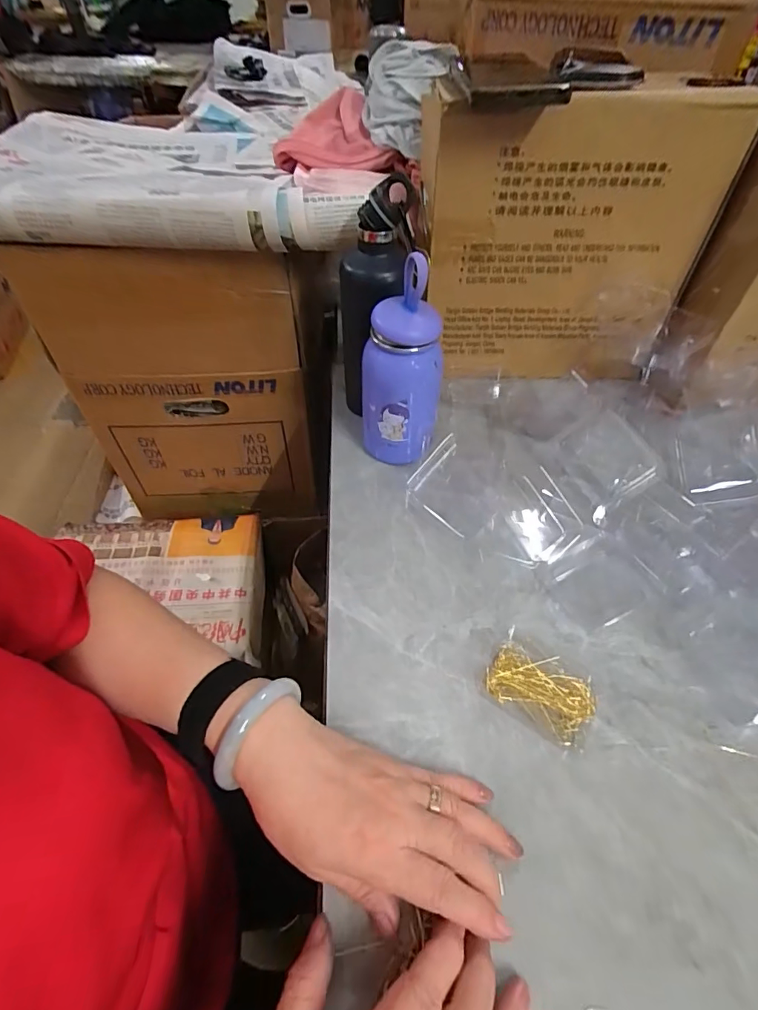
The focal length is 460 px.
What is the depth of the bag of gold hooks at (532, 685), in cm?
33.4
